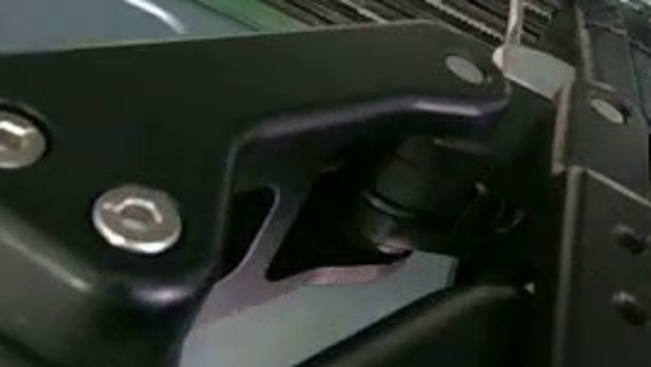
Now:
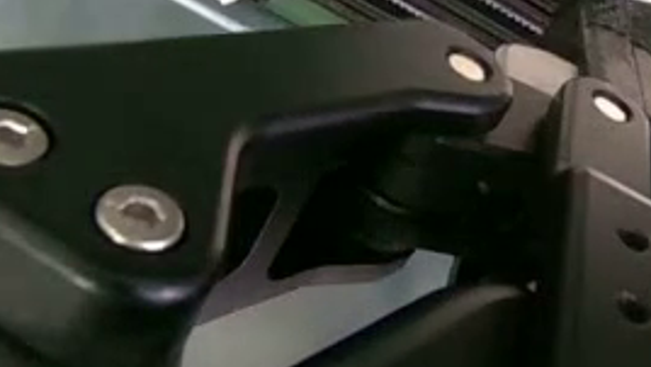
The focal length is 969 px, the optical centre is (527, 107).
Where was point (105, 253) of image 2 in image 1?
on the gripper
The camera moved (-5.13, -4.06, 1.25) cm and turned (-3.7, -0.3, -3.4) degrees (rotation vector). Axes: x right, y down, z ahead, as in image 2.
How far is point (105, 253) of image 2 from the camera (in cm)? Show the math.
Match in image 1: it moves with the camera, so can't triangulate
Depth by eye ≈ 6.8 cm
